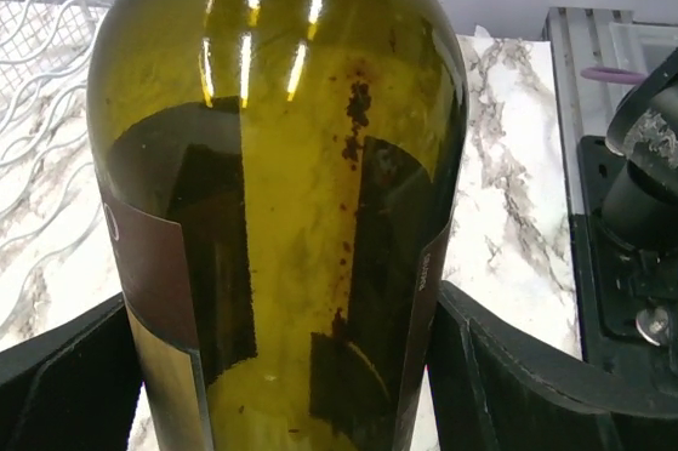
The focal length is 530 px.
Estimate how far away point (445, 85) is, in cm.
8.6
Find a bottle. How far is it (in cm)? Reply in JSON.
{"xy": [277, 95], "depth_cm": 7.6}
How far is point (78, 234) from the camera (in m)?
0.438
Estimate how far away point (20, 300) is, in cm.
40.1
